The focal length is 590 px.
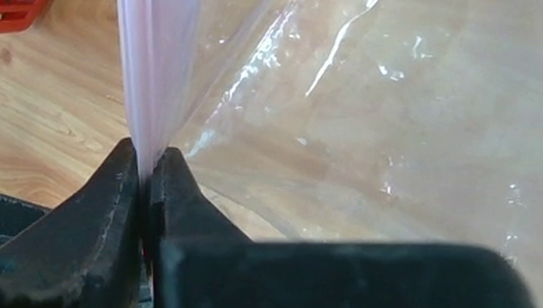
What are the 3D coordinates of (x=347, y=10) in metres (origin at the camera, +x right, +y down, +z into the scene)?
(0.038, -0.073, 0.305)

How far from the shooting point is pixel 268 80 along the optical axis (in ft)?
1.093

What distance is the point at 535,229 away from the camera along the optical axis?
0.275 meters

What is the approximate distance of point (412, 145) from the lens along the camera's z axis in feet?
0.973

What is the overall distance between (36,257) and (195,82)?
289 millimetres

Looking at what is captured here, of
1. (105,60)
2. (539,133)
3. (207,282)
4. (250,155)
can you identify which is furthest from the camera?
(105,60)

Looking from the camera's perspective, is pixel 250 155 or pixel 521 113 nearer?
pixel 521 113

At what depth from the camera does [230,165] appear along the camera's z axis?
1.152 ft

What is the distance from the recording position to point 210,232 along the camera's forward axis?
3.49 inches

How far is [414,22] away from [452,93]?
1.47 inches

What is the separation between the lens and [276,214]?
0.339m

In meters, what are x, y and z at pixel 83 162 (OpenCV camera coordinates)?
(-0.137, 0.007, 0.419)

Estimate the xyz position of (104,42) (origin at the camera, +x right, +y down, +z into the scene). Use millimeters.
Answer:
(-117, -78, 397)

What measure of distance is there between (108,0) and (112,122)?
8.5 cm

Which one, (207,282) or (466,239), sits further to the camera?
(466,239)

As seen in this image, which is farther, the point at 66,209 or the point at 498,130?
the point at 498,130

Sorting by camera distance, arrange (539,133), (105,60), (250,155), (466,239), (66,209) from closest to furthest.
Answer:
(66,209) → (539,133) → (466,239) → (250,155) → (105,60)

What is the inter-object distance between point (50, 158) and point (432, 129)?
283 millimetres

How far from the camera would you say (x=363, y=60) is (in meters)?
0.304

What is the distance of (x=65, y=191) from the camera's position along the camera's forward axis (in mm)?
431

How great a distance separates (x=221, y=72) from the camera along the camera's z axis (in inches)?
13.72

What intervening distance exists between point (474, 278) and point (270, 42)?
0.301 metres
